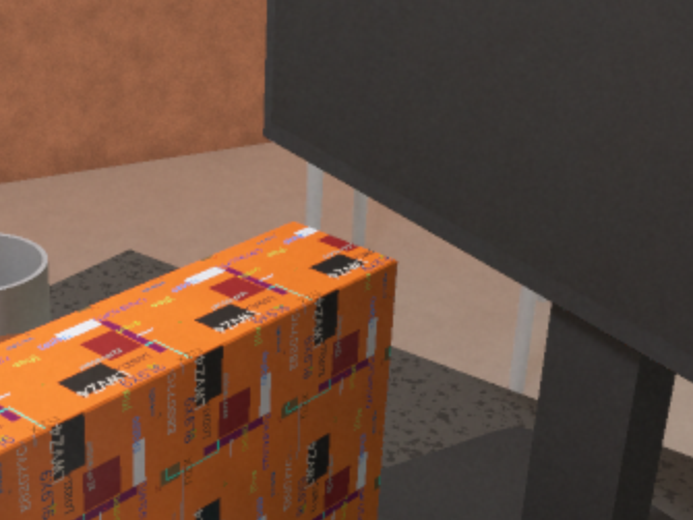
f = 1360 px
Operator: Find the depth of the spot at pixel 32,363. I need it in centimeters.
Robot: 43.9
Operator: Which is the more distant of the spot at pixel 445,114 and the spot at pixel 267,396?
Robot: spot at pixel 445,114
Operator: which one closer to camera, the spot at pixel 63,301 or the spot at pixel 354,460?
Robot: spot at pixel 354,460
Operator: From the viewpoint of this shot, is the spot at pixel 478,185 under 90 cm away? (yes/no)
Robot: yes
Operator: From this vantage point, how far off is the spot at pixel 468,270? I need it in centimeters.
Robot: 282.2
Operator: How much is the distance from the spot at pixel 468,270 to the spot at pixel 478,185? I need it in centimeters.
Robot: 220.4
